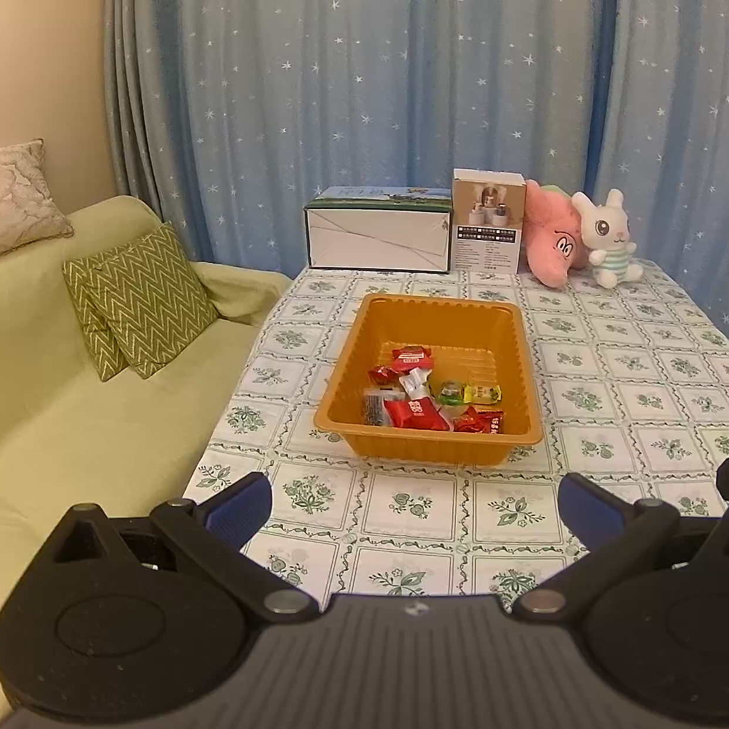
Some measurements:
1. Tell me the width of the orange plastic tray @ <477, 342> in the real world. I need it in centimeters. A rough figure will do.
Close to 21 centimeters.
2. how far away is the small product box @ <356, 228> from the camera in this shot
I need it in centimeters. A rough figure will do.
Somewhere near 79 centimeters.
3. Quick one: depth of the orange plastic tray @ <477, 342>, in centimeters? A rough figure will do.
Roughly 62 centimeters.
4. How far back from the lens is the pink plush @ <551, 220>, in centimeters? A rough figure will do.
Close to 79 centimeters.
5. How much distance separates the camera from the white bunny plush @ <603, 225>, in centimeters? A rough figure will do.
Estimated at 75 centimeters.
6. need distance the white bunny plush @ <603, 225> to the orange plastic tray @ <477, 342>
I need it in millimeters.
Straight line: 383 millimeters.
